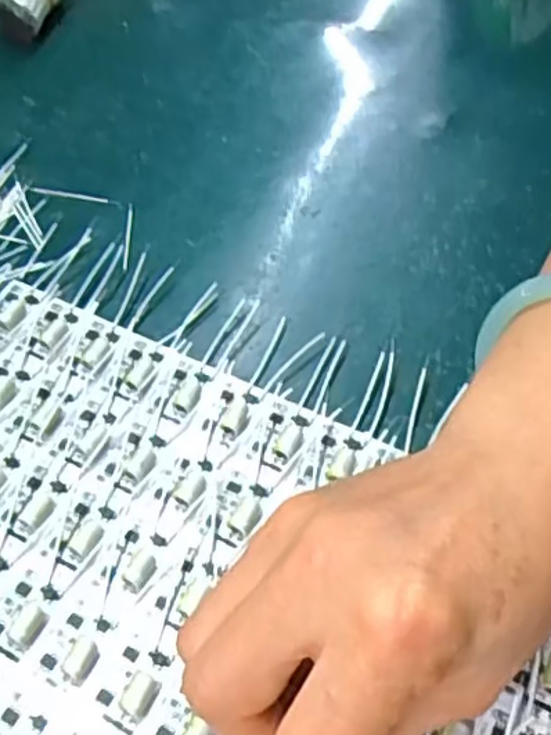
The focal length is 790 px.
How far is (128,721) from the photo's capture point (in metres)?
0.25

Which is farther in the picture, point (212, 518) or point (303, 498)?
point (212, 518)

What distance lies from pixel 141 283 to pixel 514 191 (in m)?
0.19

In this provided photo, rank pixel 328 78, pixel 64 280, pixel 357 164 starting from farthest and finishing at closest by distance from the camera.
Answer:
1. pixel 328 78
2. pixel 357 164
3. pixel 64 280

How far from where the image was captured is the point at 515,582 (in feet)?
0.65

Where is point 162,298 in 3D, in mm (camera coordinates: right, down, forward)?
(-51, -31, 351)

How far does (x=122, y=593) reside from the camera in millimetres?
269

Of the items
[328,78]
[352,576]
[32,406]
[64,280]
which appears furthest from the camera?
[328,78]

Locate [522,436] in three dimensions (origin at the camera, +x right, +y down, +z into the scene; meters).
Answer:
(0.069, 0.019, 0.229)

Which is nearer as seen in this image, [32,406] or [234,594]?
[234,594]

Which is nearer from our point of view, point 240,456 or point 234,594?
point 234,594

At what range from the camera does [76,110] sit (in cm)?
42.8

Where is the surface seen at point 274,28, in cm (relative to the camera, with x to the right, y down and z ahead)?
(-0.1, -20.4, 47.3)

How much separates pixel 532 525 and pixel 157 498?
138 millimetres

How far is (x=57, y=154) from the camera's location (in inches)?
16.07

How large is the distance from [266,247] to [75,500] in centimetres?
15.0

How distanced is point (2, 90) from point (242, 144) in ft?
0.48

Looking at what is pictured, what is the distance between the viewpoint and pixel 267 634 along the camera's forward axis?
19.7cm

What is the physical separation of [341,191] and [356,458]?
152 mm

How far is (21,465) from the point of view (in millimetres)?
298

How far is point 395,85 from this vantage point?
43.9cm

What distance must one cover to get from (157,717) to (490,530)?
12.2 centimetres

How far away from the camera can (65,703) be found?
24.8 cm
